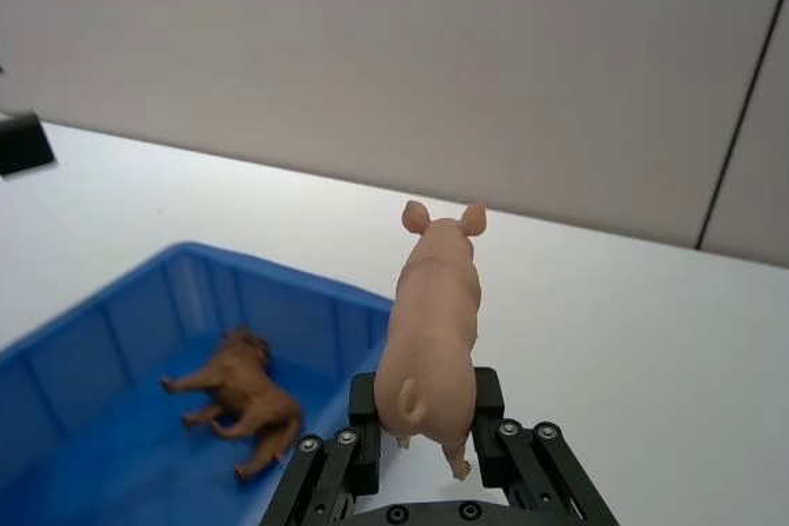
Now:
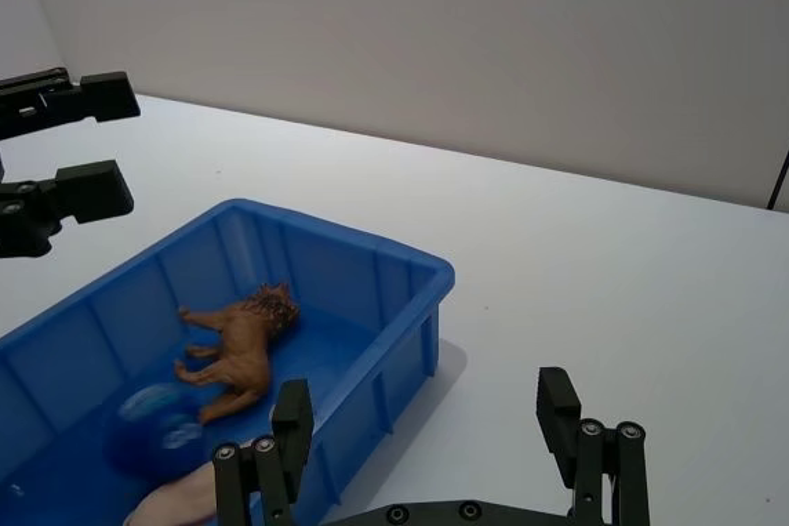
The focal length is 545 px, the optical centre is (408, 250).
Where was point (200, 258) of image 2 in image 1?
[148, 307]
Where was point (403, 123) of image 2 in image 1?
[350, 166]
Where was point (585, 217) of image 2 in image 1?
[531, 258]
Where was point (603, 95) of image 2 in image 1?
[544, 142]
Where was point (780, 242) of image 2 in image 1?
[708, 279]
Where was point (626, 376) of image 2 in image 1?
[581, 413]
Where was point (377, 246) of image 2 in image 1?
[336, 292]
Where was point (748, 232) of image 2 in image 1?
[680, 271]
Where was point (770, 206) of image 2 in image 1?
[698, 246]
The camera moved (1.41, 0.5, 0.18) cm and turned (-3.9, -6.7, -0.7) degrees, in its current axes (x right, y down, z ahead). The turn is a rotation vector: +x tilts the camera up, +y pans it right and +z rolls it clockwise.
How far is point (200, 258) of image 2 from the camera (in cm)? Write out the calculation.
Match in image 1: (148, 307)
Lens distortion: small
Corrected for the turn = (148, 307) rotated by (3.9, 6.7, 0.7) degrees = (223, 265)
Disparity in x = 223 - 200 = 23 px
Pixels from centre = 223 - 408 = -185 px
Depth = (focal length × move right - pixels from centre × move ahead) / disparity = (545 × 1.41 - (-185) × 0.18) / 23 = (768.45 - (-33.3)) / 23 = 801.75 / 23 = 34.9 cm
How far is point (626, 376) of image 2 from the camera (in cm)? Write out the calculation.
Match in image 1: (581, 413)
Lens distortion: small
Corrected for the turn = (581, 413) rotated by (3.9, 6.7, 0.7) degrees = (648, 382)
Disparity in x = 648 - 626 = 22 px
Pixels from centre = 648 - 408 = 240 px
Depth = (focal length × move right - pixels from centre × move ahead) / disparity = (545 × 1.41 - 240 × 0.18) / 22 = (768.45 - 43.2) / 22 = 725.25 / 22 = 33.0 cm
